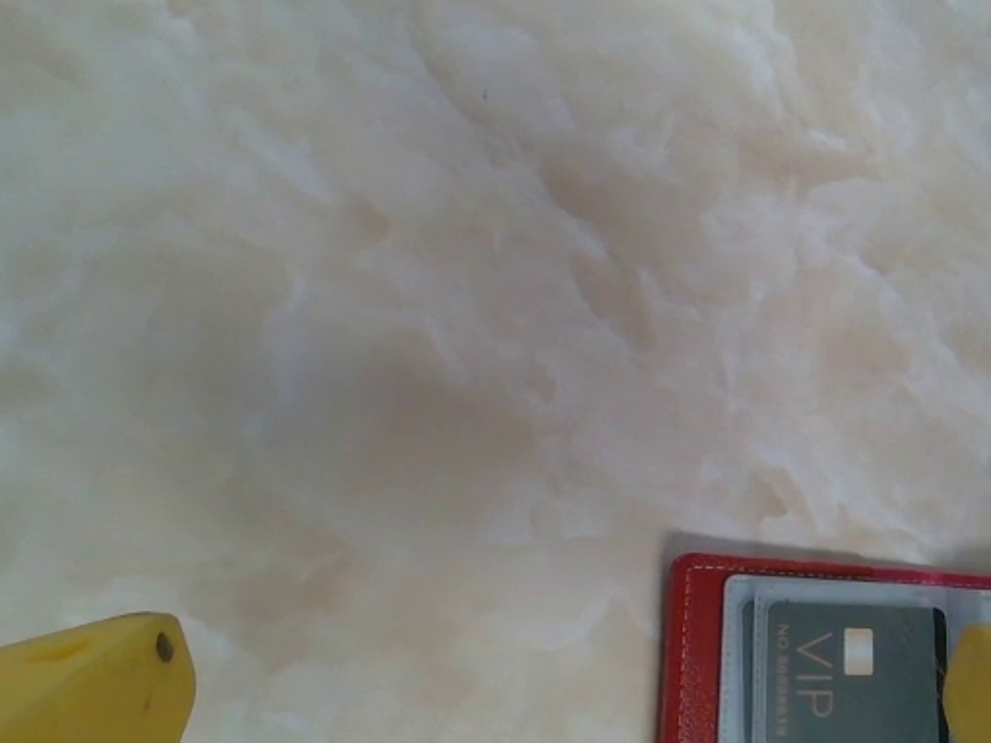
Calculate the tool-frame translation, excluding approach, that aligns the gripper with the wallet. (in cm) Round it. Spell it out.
six centimetres to the right, then eight centimetres down

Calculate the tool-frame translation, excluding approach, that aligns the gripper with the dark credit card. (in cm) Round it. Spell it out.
seven centimetres to the right, then nine centimetres down

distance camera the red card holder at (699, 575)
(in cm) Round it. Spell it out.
nineteen centimetres

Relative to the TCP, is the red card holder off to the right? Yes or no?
yes

